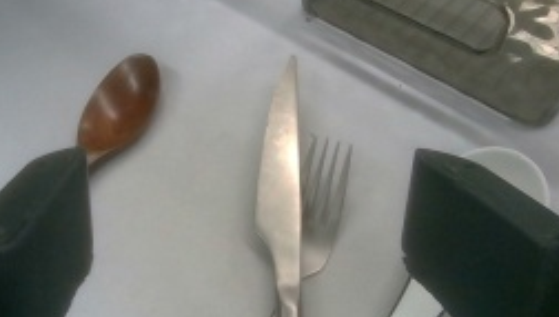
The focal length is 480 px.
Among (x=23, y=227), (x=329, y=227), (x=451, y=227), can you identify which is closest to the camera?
(x=23, y=227)

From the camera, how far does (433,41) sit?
0.830 feet

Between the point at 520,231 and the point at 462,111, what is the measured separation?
0.648 ft

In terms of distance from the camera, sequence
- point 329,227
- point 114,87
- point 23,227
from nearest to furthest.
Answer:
point 23,227 < point 329,227 < point 114,87

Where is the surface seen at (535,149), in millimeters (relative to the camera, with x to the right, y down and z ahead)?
(120, -5, 249)

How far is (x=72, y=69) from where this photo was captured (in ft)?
0.964

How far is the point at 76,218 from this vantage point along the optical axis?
0.084m

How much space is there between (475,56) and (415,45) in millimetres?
31

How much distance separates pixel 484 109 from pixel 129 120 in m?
0.184

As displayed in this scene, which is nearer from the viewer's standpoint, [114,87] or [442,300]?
[442,300]

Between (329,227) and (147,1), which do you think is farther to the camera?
(147,1)

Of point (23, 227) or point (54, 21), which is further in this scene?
point (54, 21)

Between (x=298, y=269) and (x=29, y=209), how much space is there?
154 millimetres

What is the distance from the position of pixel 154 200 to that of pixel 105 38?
0.130 meters

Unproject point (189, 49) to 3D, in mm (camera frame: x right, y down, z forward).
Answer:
(-56, -68, 296)

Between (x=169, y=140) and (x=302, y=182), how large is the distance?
3.07 inches

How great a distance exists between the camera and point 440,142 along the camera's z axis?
0.831ft

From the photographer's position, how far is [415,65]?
27.4 cm

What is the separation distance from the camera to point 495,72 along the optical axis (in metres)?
0.241

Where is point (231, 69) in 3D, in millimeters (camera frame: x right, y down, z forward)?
(-29, -53, 286)

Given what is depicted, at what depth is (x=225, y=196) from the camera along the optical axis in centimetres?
24.4

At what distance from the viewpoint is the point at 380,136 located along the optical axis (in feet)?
0.844

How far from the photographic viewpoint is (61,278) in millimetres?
77
